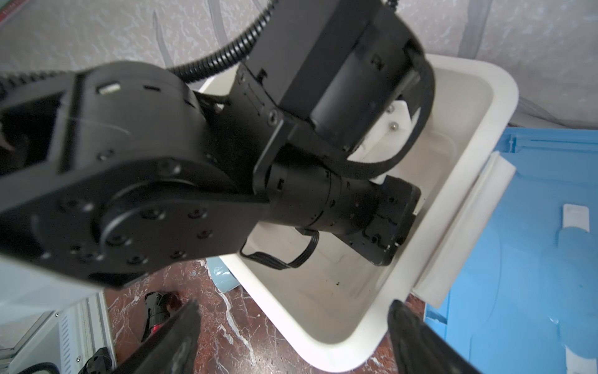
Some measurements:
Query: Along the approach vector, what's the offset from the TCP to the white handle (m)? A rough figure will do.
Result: 0.04
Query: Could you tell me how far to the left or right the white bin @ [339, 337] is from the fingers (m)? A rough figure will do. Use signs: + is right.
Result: 0.03
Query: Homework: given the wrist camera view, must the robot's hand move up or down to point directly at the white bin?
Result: down
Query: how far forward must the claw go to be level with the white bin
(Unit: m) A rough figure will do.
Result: 0.02
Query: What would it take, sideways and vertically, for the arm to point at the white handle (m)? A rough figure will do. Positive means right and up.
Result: 0.10, 0.01
